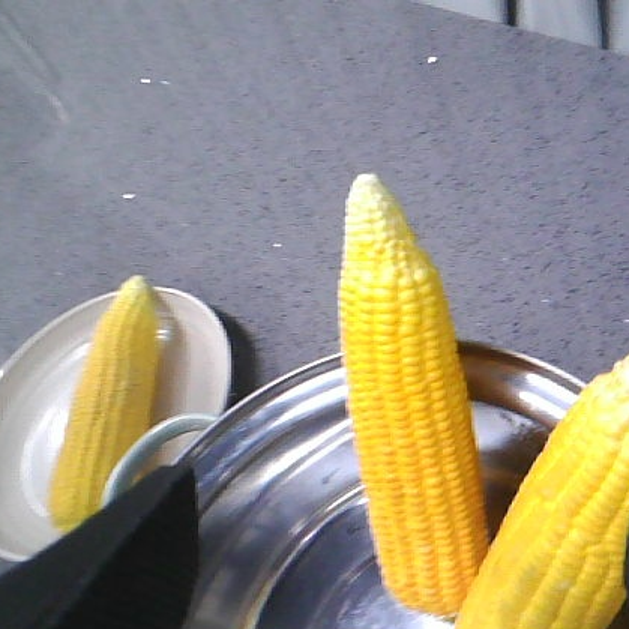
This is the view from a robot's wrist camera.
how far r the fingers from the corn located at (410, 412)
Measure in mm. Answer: 140 mm in a straight line.
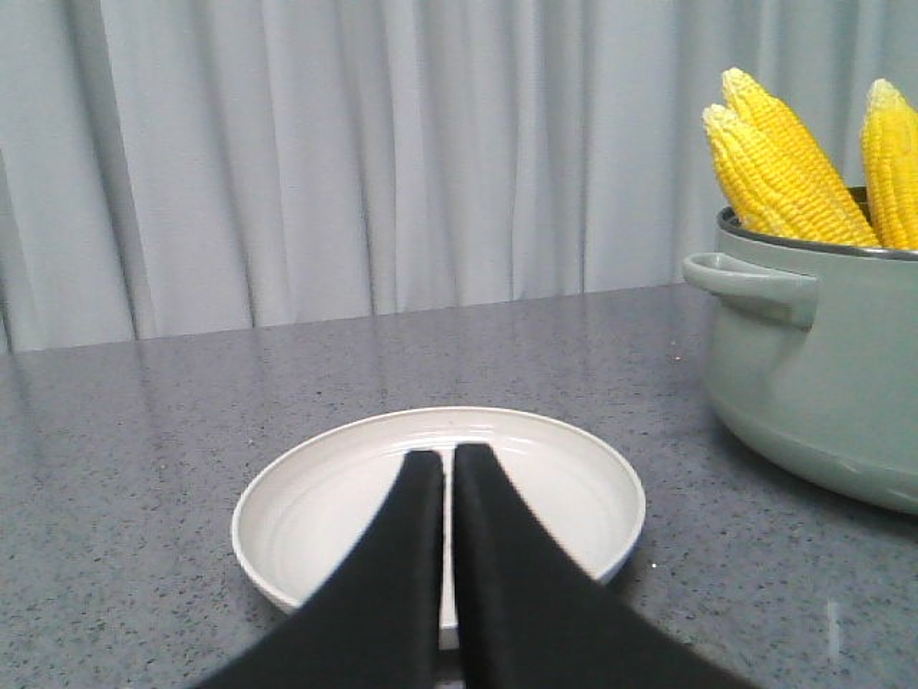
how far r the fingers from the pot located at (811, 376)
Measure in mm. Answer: 281 mm in a straight line.
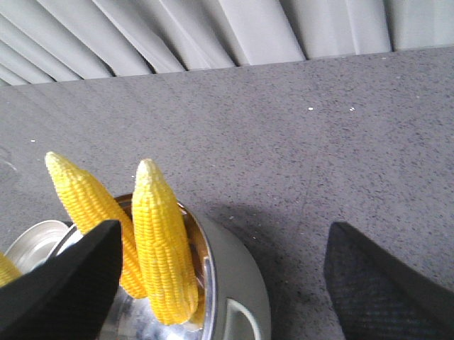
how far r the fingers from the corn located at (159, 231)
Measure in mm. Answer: 184 mm in a straight line.
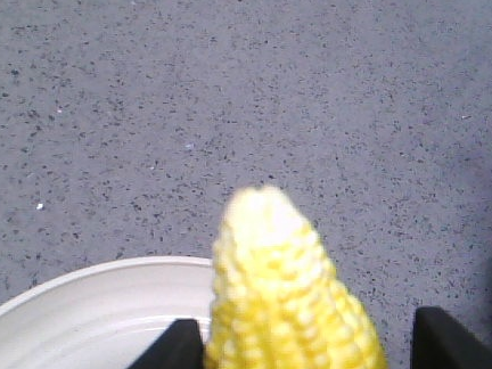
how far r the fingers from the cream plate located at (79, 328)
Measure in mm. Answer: 127 mm in a straight line.
